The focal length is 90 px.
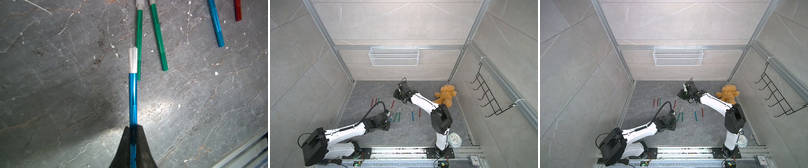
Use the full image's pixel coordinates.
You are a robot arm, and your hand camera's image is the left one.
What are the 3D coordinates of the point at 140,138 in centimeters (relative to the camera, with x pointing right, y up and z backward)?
(0.5, -4.4, -7.6)

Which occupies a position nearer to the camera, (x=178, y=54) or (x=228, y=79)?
(x=178, y=54)

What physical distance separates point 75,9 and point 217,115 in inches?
11.26

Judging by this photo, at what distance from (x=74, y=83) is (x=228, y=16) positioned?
0.30m

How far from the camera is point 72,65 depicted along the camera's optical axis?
120 mm

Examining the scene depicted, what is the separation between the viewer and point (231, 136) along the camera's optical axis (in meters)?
0.19

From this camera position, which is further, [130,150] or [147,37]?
[147,37]

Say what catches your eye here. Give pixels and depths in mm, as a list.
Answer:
- blue knife (132, 94): 83 mm
- tabletop (58, 87): 117 mm

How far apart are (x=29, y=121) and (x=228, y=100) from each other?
321 millimetres

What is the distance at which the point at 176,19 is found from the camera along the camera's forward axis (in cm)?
15.8

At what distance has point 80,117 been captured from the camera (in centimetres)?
12.3

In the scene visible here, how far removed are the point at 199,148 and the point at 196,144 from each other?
0.01m

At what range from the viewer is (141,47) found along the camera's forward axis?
0.468ft

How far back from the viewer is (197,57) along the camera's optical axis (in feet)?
0.55

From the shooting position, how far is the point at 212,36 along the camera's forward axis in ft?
0.58

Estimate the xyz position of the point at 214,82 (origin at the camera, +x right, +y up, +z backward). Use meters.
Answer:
(0.153, -0.003, -0.178)

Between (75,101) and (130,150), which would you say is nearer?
(130,150)

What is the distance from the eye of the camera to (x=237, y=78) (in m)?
0.19
